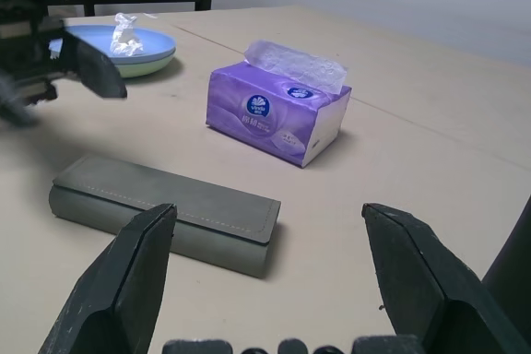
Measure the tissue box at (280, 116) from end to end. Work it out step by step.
Actual size ≈ 14.1 cm
Opposite edges: (208, 99), (338, 130)
Size in pixels = sqrt((338 - 208)^2 + (130 - 99)^2) = 134 px
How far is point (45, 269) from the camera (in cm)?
21.7
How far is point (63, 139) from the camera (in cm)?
34.1
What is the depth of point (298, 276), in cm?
23.9
